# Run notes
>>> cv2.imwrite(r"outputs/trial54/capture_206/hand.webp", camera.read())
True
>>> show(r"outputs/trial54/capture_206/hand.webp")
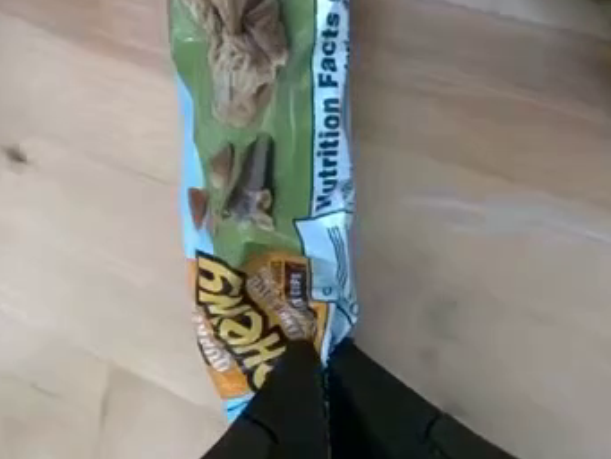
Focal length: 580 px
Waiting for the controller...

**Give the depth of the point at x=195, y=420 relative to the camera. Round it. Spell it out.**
Fourteen centimetres

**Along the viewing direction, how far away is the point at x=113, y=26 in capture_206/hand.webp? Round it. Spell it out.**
Thirteen centimetres

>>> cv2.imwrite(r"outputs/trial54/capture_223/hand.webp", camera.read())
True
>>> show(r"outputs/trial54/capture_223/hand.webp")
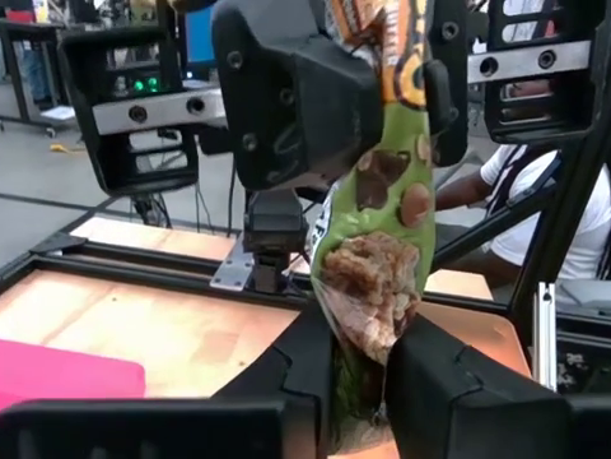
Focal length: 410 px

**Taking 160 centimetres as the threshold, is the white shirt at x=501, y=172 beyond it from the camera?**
No

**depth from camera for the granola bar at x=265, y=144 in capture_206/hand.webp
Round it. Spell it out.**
Eleven centimetres

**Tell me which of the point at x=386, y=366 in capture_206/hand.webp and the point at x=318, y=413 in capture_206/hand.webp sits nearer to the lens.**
The point at x=318, y=413 in capture_206/hand.webp

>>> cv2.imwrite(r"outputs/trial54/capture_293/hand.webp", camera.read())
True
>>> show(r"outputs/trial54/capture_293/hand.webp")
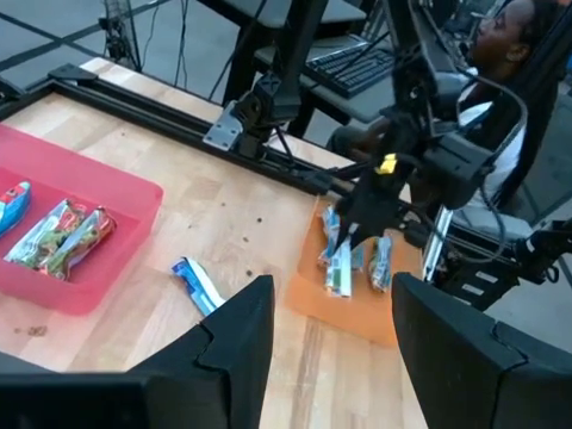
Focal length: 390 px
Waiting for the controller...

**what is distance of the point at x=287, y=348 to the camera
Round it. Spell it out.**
Forty-eight centimetres

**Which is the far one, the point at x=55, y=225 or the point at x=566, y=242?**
The point at x=566, y=242

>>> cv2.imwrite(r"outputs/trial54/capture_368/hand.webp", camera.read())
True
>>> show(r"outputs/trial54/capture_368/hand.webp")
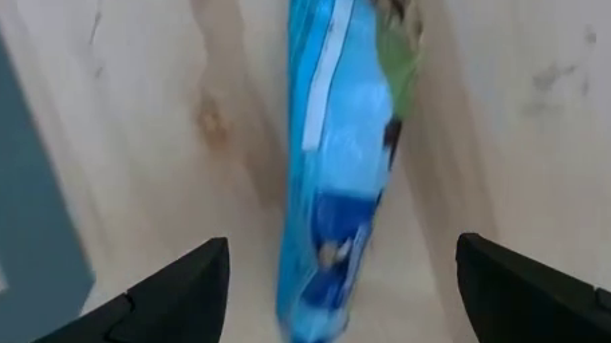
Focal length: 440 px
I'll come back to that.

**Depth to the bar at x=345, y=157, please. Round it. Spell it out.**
Eleven centimetres

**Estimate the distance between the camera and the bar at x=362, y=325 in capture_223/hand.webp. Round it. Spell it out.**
Eight centimetres

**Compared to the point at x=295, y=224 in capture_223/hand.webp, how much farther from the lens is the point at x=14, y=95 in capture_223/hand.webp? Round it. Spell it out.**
Three hundred seventy-eight centimetres

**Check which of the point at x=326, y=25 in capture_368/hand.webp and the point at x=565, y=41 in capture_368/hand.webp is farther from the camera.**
The point at x=565, y=41 in capture_368/hand.webp

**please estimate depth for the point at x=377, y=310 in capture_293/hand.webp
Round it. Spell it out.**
Fifty-seven centimetres

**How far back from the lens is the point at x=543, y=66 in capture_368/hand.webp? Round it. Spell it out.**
Fourteen centimetres

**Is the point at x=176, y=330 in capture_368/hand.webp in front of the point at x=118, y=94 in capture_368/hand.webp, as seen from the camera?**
Yes

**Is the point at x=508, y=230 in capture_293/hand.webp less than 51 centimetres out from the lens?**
No

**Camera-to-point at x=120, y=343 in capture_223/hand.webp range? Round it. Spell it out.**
Fifty-two centimetres

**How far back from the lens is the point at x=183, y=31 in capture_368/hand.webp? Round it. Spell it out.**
Thirteen centimetres

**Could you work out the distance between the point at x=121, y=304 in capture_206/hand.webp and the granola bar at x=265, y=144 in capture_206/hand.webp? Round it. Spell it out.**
Seven centimetres

